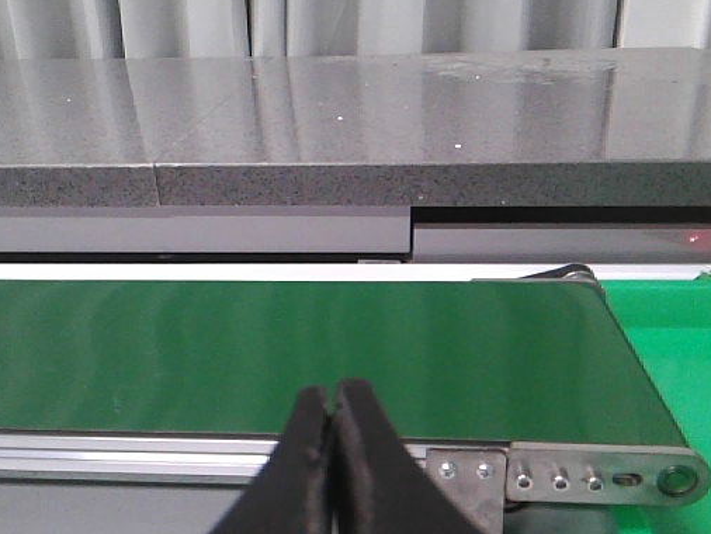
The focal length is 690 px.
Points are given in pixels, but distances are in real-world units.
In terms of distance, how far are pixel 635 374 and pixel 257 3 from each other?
0.97m

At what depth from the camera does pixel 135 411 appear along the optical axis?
1.050 ft

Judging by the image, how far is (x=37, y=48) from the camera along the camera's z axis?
1.19m

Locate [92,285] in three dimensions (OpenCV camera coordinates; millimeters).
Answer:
(-168, 12, 437)

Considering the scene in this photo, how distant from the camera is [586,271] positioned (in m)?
0.44

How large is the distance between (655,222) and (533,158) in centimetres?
12.4

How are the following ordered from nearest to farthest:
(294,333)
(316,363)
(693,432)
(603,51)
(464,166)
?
(316,363) → (294,333) → (693,432) → (464,166) → (603,51)

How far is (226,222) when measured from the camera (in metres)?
0.62

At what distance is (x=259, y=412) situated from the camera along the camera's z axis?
31.9 centimetres

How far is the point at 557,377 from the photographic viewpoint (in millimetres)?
340

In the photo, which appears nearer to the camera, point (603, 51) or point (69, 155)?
point (69, 155)

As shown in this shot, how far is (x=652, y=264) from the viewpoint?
2.011 feet

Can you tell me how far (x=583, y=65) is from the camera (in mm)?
984

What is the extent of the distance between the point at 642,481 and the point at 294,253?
0.39 meters

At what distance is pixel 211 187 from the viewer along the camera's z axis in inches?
23.21

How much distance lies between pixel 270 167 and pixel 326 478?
511 millimetres

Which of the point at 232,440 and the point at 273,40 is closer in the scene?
the point at 232,440

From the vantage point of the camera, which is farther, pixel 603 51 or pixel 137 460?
pixel 603 51

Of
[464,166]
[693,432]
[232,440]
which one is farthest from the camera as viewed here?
[464,166]

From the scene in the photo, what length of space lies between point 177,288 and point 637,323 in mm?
322

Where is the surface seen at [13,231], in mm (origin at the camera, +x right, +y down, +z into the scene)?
(-317, -33, 633)

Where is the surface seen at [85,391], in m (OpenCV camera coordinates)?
(-0.132, 0.060, 0.335)

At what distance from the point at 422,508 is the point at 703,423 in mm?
392
